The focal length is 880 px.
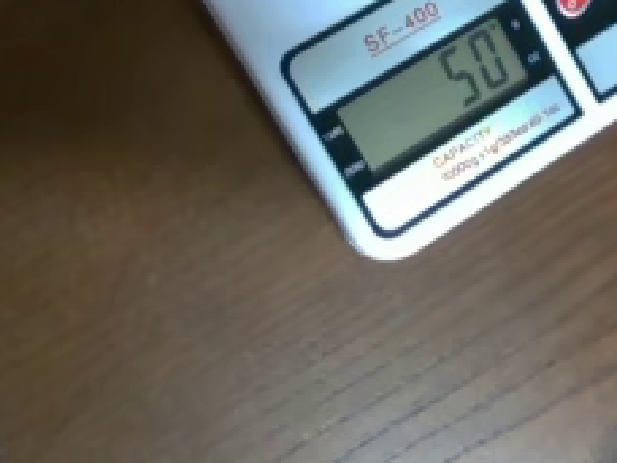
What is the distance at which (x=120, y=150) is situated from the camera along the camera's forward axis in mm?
229

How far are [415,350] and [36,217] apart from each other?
0.336ft

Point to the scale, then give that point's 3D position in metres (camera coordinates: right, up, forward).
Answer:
(464,52), at (0.042, 0.048, 0.229)

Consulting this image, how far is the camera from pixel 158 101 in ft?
0.758

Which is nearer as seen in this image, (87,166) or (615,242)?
(87,166)

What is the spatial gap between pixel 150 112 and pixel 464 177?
83mm

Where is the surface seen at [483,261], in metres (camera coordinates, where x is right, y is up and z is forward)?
(0.049, -0.008, 0.243)

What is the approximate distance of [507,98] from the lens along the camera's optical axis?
0.760 feet

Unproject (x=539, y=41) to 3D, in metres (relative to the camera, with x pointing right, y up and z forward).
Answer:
(0.064, 0.052, 0.233)

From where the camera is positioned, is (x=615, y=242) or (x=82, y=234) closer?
(x=82, y=234)

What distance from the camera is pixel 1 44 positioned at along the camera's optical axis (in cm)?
22.6

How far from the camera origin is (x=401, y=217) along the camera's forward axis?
0.228m

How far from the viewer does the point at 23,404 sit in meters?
0.224

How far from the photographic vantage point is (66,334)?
0.226 meters

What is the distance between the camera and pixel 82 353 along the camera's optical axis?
22.6cm

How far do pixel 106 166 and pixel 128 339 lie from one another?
43 millimetres

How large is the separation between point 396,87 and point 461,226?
0.044 m
